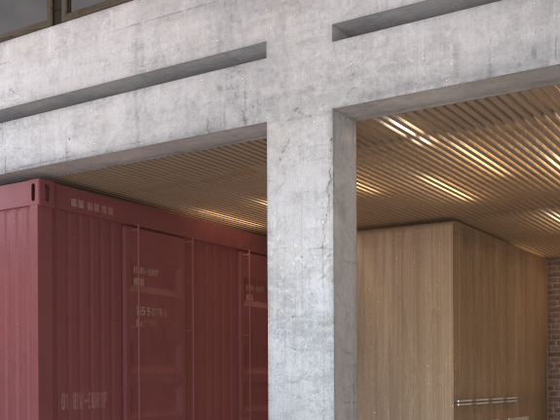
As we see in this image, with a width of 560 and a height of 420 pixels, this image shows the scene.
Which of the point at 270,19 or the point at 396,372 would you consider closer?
the point at 270,19

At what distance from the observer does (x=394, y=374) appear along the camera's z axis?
952cm

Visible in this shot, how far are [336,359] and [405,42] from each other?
2052 millimetres

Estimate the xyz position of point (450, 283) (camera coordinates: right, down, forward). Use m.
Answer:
(1.87, 0.79, 9.35)

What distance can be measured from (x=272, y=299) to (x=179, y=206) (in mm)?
3300

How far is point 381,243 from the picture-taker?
9902 mm

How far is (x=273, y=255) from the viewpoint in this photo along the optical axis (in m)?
5.96

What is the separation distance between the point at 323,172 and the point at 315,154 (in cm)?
15

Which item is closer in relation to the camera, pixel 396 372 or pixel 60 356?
pixel 60 356

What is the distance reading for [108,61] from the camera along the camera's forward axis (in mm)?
7119

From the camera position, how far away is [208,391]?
361 inches

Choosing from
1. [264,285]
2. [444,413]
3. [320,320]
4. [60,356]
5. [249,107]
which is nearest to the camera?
[320,320]

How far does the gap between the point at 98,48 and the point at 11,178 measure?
1498 millimetres

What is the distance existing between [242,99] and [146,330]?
9.93ft

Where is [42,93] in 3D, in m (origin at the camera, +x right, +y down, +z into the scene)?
(-1.97, -0.94, 7.50)

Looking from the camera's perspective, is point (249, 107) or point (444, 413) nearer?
point (249, 107)

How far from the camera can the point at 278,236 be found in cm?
597

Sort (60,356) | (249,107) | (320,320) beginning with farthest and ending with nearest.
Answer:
(60,356), (249,107), (320,320)

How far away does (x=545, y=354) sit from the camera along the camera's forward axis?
1224cm

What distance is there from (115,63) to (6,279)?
6.99 feet

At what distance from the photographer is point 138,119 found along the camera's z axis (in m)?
6.85

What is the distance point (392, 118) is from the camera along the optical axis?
6.10 m

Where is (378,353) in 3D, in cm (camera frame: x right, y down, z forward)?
(113, 162, 968)
